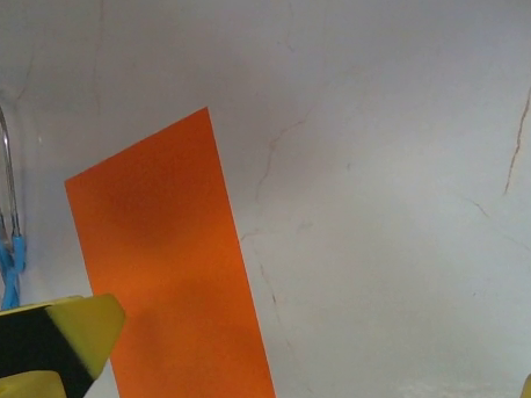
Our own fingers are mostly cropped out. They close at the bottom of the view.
Q1. What lateral offset separates the orange paper sheet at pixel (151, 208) from the gripper's fingertips in m? Reply in plain English.
A1. Something like 0.089 metres left.

Q2. How far ahead along the tool axis is the orange paper sheet from the TCP in m? Reply in plain English.
A2. Something like 0.194 metres.

